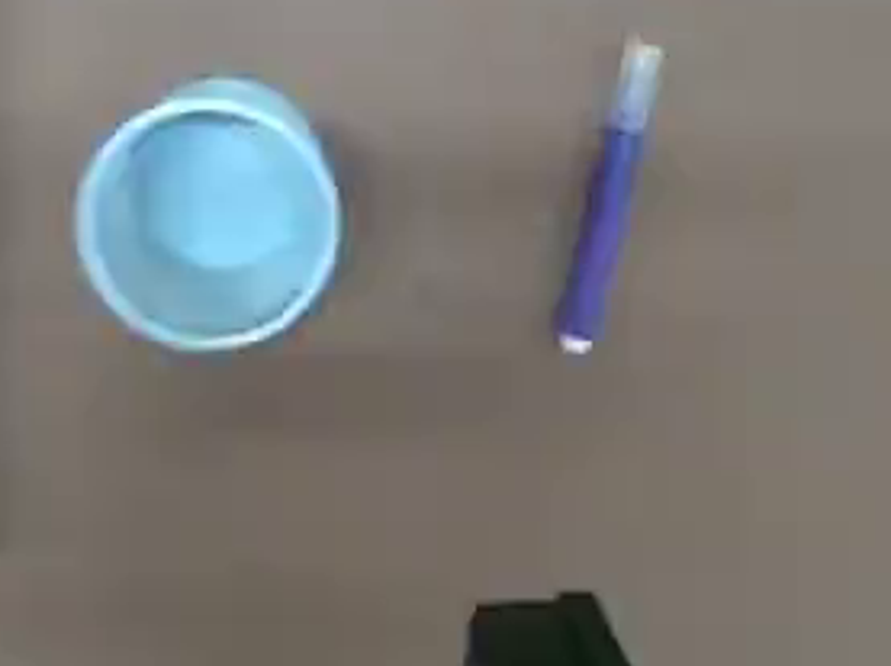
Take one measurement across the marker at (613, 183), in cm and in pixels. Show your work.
True size ≈ 13.1 cm
Endpoints: (574, 351), (646, 44)
Size in pixels = √((646 − 574)² + (351 − 44)²) = 315 px
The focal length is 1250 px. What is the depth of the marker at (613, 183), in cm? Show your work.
Depth = focal length × true size / size in pixels = 1250 × 13.1 / 315 = 52.0 cm
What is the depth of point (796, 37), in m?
0.511
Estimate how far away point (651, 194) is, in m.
0.525
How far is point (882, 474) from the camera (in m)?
0.553
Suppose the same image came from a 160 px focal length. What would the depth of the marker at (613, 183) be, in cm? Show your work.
Depth = focal length × true size / size in pixels = 160 × 13.1 / 315 = 6.7 cm
